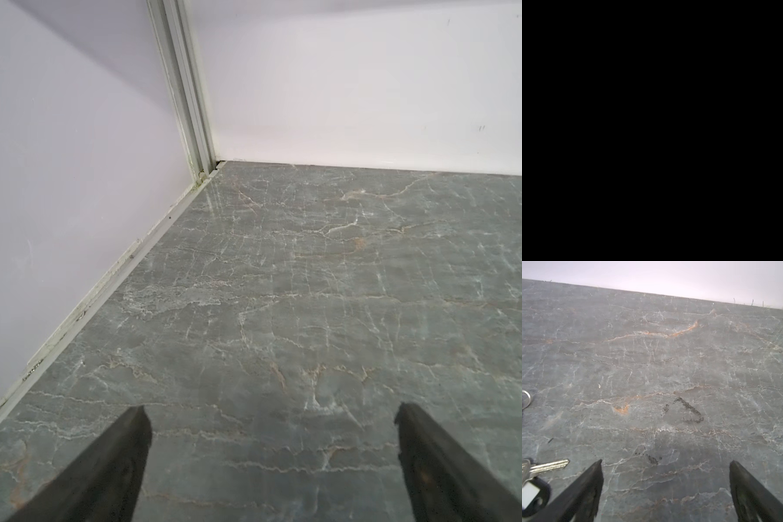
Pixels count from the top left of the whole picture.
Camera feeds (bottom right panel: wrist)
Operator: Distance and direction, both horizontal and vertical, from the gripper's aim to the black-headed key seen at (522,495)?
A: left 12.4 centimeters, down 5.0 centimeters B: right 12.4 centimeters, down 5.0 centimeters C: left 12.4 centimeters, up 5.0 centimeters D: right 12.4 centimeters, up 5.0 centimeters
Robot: A
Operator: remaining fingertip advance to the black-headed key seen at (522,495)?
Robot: 1.4 centimeters
